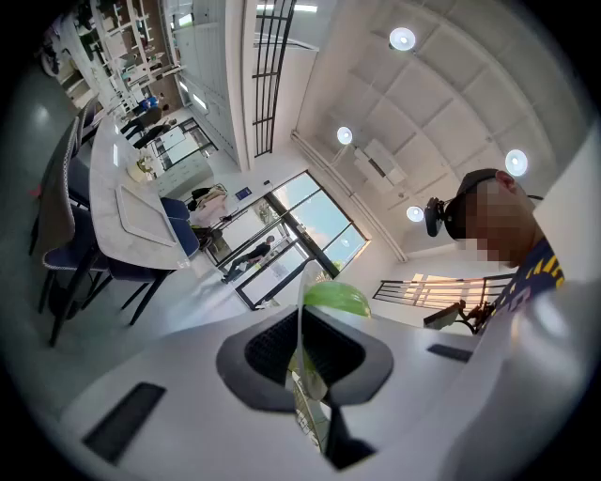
At what distance from the camera does the point at (342, 129) appear? 3.32 m
how far the point at (377, 266) from the point at (358, 248) 0.92 m
Which lies at the greater depth: the point at (373, 167) or the point at (358, 248)? The point at (358, 248)
